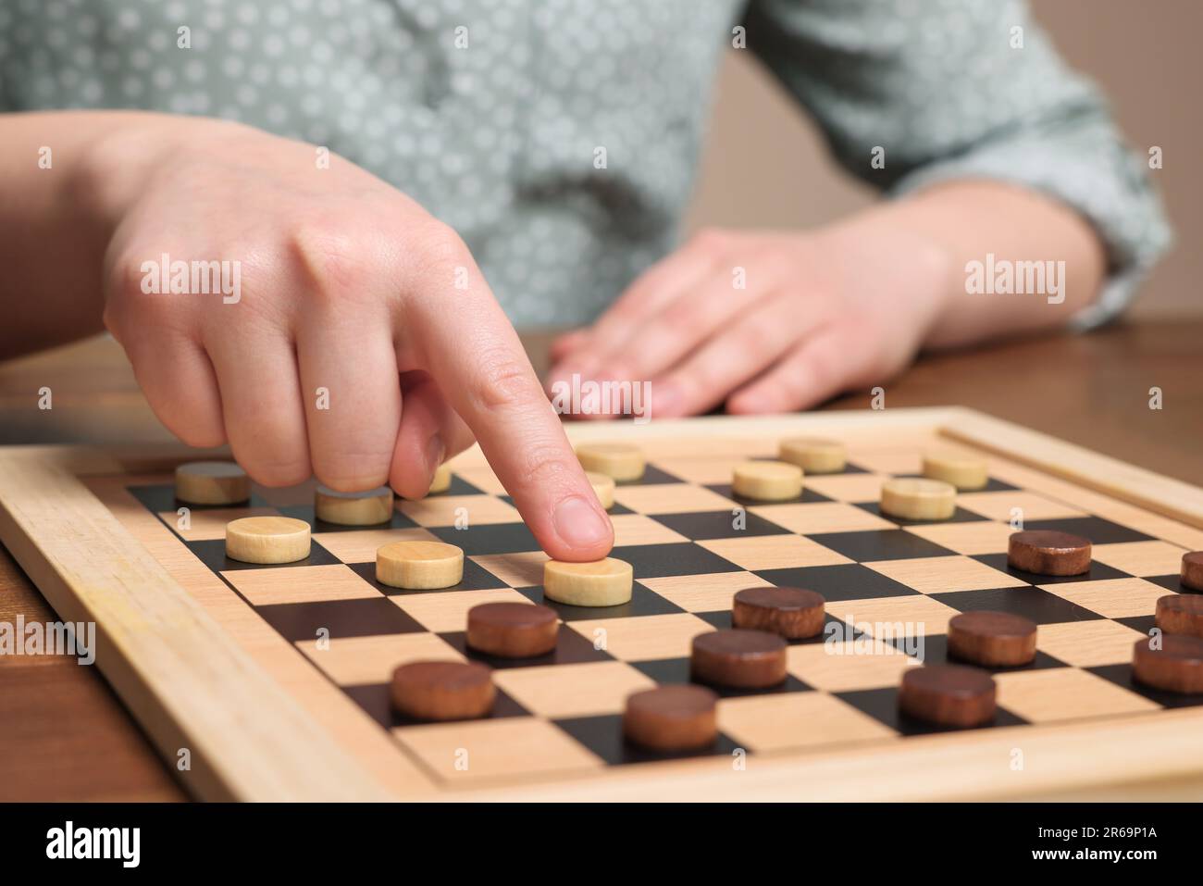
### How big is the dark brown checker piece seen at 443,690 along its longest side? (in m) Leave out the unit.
0.027

